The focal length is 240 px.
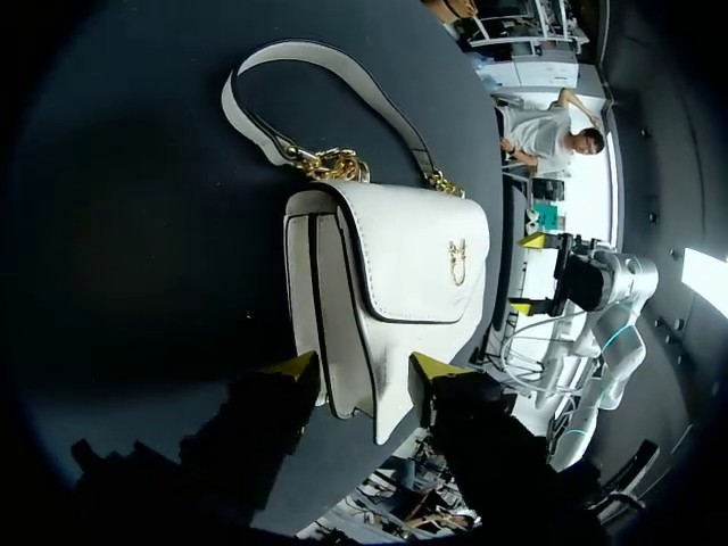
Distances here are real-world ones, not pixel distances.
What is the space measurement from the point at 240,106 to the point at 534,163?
1823mm

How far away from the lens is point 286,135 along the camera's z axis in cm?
10.8

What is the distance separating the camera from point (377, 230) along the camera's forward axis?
3.67 inches

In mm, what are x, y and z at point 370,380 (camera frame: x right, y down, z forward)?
(3, 49, 99)

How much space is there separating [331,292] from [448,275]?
0.081m

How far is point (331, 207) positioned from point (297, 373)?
0.214 ft

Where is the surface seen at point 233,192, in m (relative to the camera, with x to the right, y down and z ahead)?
(-0.059, -0.036, 0.095)

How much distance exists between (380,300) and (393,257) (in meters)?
0.019

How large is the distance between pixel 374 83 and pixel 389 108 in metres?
0.026

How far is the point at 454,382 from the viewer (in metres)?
0.078

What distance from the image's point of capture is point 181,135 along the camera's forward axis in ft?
0.224

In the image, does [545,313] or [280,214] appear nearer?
[280,214]

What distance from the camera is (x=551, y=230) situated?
349.9 centimetres

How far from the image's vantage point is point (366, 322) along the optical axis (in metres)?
0.093

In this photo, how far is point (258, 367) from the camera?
0.380 feet

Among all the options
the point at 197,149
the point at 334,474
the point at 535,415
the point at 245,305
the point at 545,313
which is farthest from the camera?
the point at 535,415

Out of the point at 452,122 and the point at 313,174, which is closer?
the point at 313,174

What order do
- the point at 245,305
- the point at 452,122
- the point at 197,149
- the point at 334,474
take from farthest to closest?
1. the point at 452,122
2. the point at 334,474
3. the point at 245,305
4. the point at 197,149

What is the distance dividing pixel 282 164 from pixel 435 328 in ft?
0.423

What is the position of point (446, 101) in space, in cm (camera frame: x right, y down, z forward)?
(11.1, -22.6, 25.0)

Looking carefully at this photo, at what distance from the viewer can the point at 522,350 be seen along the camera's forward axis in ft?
11.661

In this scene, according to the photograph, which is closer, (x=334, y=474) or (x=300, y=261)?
(x=300, y=261)

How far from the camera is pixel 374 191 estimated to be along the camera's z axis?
100 mm
